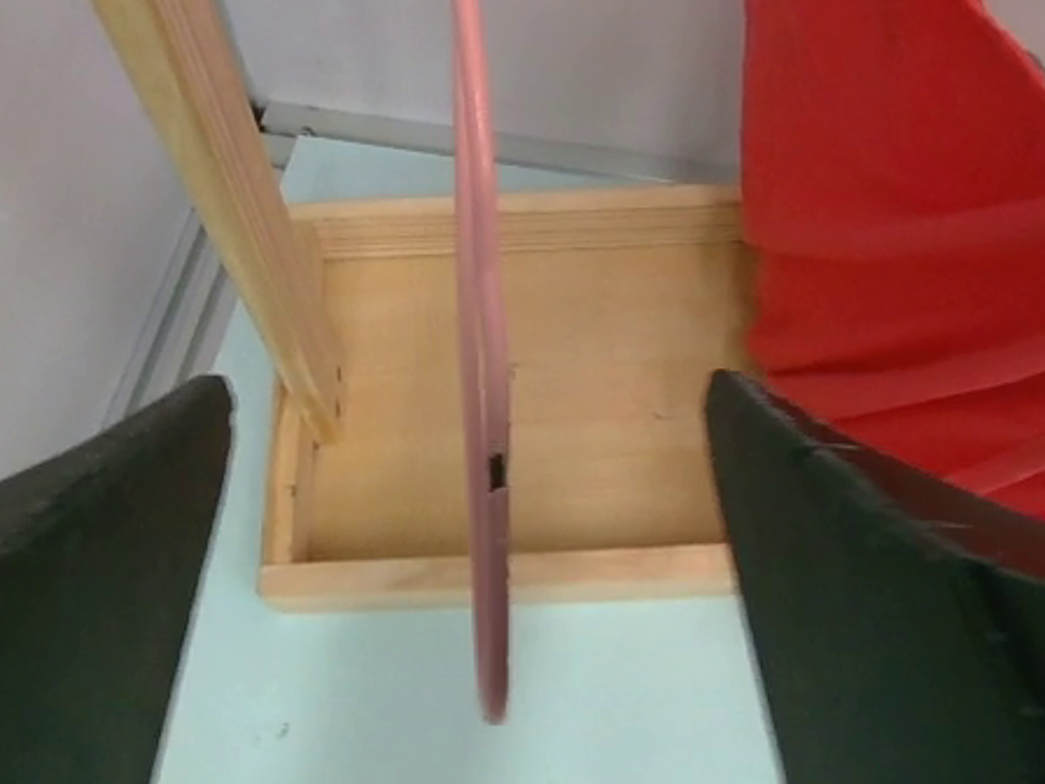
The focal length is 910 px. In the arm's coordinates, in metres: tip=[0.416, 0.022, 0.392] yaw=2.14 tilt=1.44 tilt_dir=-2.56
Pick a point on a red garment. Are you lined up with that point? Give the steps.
Red garment: pixel (990, 260)
Where the gripper would land if it went straight down: (499, 705)
Gap right in the picture ≈ 0.167 m
Gap up in the picture ≈ 0.100 m
Picture right, in the arm's axes = (cos(yaw), sin(yaw)) = (cos(2.14), sin(2.14)) = (-0.539, 0.842)
Picture up, in the arm's axes = (-sin(yaw), cos(yaw)) = (-0.842, -0.539)
Move = gap right * picture right + gap up * picture up = 0.167 * (-0.539, 0.842) + 0.100 * (-0.842, -0.539) = (-0.174, 0.087) m
Goal = tip + move = (0.416, 0.022) + (-0.174, 0.087) = (0.242, 0.109) m
Distance to move = sqrt((-0.174)^2 + 0.087^2) = 0.195 m
Lined up (within 0.02 m)? 0.195 >= 0.02, so no
